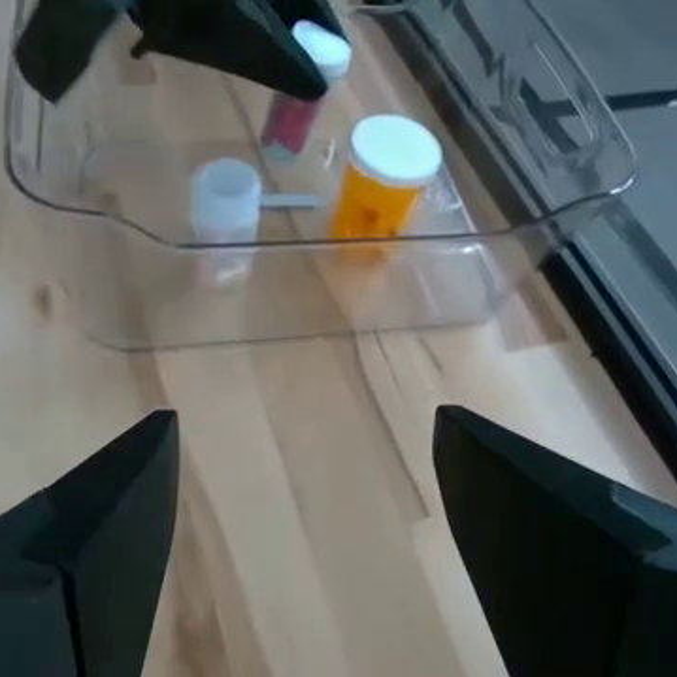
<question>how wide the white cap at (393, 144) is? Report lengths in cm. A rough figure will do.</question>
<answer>approx. 4 cm</answer>
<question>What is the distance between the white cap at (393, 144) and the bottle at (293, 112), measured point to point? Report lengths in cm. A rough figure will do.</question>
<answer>approx. 5 cm</answer>
